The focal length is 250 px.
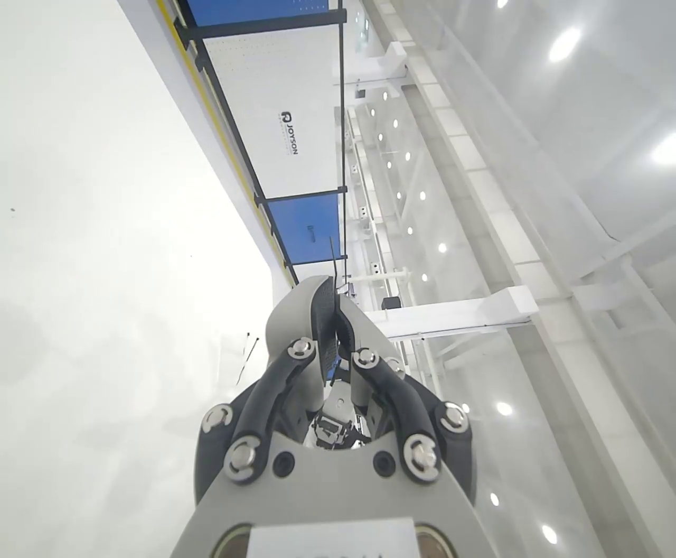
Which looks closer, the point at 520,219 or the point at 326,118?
the point at 326,118

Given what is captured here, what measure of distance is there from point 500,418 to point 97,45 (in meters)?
6.279

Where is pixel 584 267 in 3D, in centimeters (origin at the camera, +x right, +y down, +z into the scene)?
(422.6, -48.3, 395.4)

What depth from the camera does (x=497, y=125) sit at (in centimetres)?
504.0

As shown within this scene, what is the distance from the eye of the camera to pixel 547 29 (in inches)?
149.03

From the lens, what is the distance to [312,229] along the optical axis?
2.992m

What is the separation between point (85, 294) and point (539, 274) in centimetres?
580.4

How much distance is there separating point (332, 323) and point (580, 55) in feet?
20.714

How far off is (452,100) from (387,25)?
319.8 centimetres

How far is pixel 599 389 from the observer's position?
11.322 feet

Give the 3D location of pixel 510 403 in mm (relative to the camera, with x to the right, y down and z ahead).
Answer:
(3341, 2075, 4487)

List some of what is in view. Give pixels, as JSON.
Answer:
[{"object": "zip tie", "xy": [334, 260]}]

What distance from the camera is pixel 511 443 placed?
4.457 metres

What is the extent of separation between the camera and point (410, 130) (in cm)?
679.1

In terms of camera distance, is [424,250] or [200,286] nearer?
[200,286]

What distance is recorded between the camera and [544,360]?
4139 millimetres

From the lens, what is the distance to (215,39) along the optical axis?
156.7 cm

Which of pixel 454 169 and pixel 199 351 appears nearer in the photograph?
pixel 199 351
